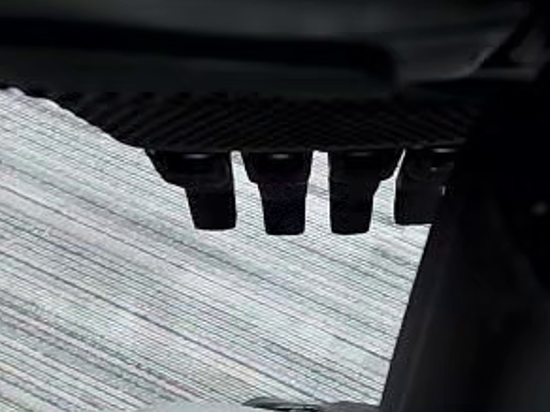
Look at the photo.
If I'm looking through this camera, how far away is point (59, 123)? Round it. 67 centimeters.
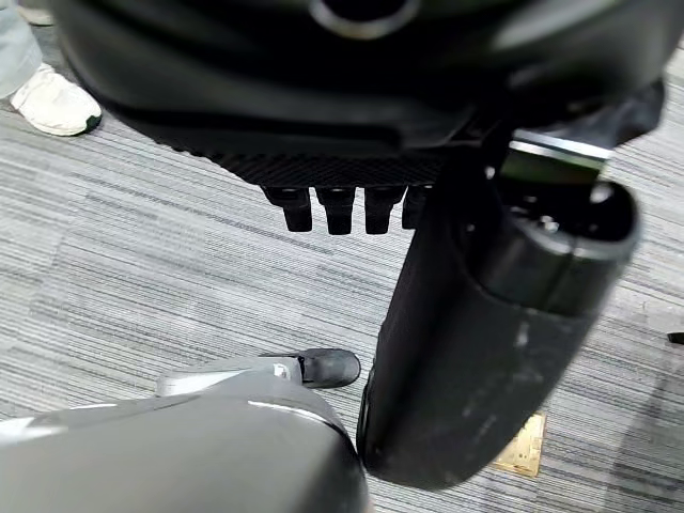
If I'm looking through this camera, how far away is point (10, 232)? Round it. 59 centimeters.
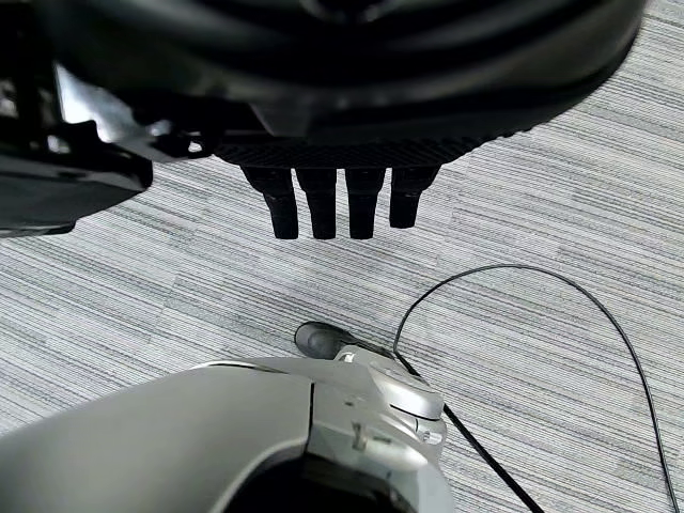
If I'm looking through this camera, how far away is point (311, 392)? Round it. 13 centimeters.
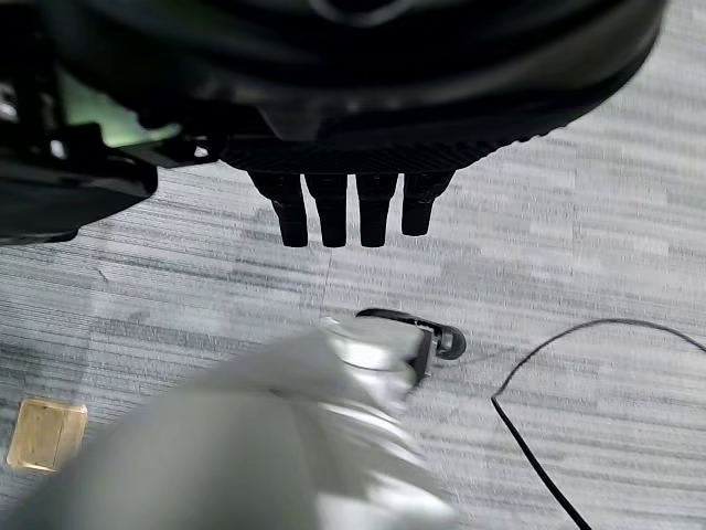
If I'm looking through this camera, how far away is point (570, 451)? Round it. 62 centimeters.
